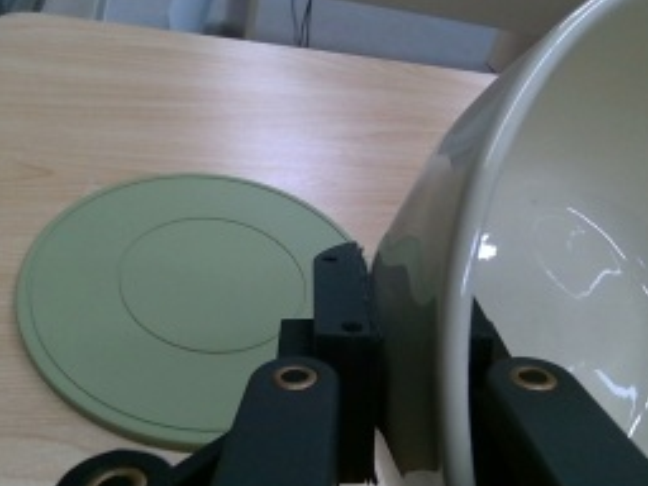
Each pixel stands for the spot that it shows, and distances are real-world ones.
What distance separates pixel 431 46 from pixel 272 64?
2016mm

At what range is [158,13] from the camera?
1997 mm

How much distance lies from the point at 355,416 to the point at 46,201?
0.786ft

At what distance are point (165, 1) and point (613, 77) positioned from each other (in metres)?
2.25

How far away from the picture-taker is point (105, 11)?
6.258 feet

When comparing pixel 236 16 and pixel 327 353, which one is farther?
pixel 236 16

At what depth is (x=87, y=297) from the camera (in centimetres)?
22.7

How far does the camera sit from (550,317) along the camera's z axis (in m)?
0.15

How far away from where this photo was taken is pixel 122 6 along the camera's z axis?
197.2 cm

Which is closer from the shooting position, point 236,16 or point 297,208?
point 297,208

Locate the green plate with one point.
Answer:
[175,310]

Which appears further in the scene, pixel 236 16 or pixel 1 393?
pixel 236 16

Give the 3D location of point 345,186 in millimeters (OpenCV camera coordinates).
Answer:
(13, -34, 336)

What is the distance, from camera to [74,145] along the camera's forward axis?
0.31m

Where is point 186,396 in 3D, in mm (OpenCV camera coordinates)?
(-52, 57, 204)

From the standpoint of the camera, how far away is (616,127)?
14.1 cm

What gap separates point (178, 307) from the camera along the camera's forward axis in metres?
0.23

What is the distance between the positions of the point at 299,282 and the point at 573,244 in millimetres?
136
